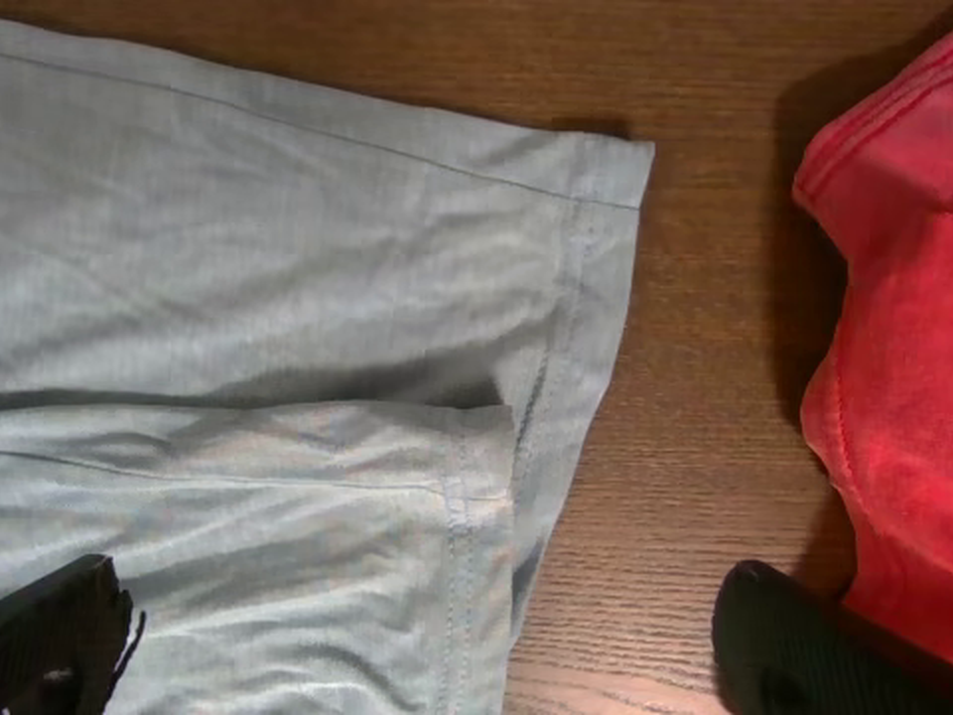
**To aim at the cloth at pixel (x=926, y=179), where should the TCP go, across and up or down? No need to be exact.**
Right 14 cm; up 4 cm.

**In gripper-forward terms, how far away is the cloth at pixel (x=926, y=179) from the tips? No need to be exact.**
Around 11 cm.

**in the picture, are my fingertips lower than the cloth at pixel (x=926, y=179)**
Yes.

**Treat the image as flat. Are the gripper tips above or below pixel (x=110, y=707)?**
Above.

